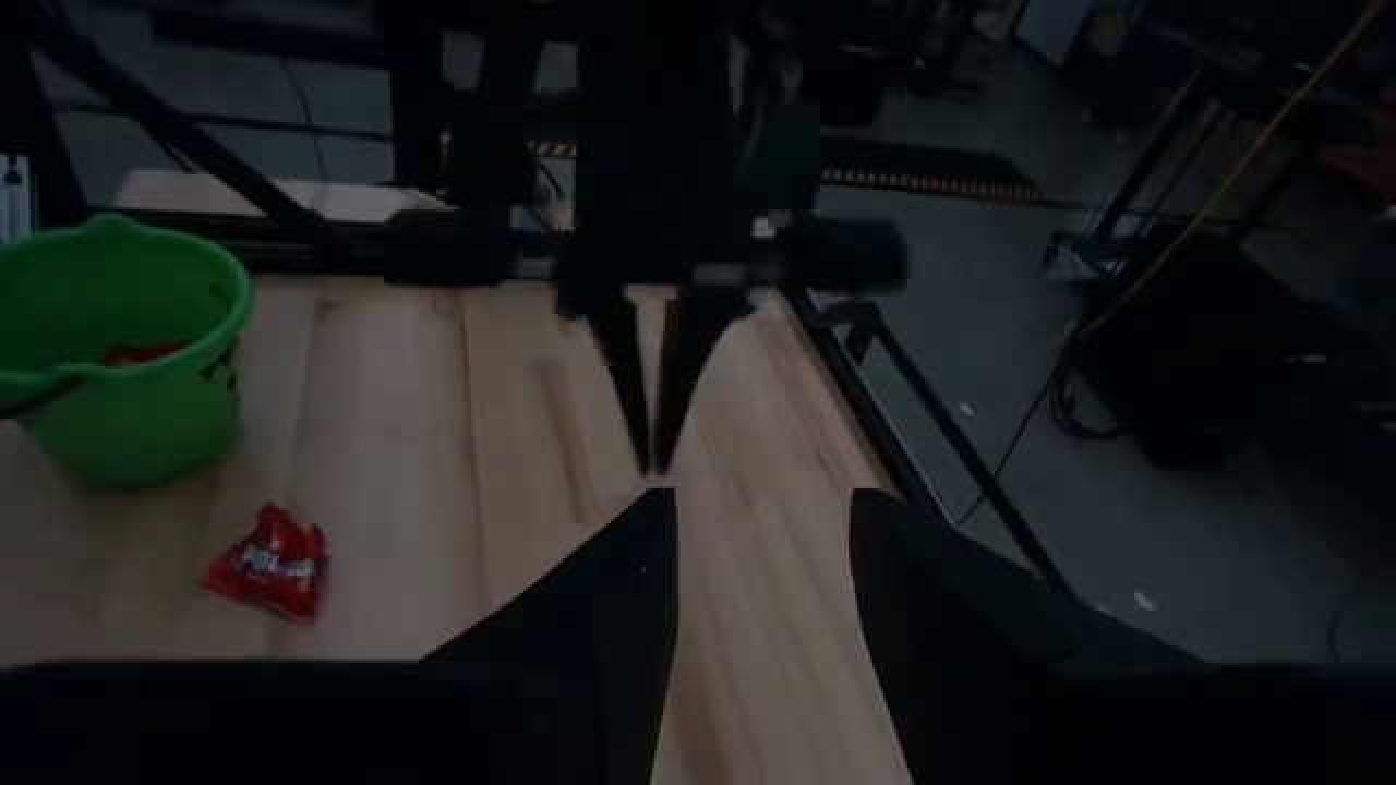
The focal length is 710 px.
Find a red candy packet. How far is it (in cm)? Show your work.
Pixel: (269, 570)
Edge pixels: (234, 546), (323, 575)
Span in pixels = sqrt((323 - 234)**2 + (575 - 546)**2) = 94 px
Actual span ~ 6.5 cm
Depth = focal length * actual span / span in pixels = 710 * 6.5 / 94 = 49.1 cm
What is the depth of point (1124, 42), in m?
5.197
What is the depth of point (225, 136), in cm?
247.6
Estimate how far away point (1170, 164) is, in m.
3.029
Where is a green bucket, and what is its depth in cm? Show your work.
Pixel: (114, 282)
Edge pixels: (126, 219), (126, 485)
Span in pixels = 485 - 219 = 266 px
Actual span ~ 18.7 cm
Depth = focal length * actual span / span in pixels = 710 * 18.7 / 266 = 49.9 cm
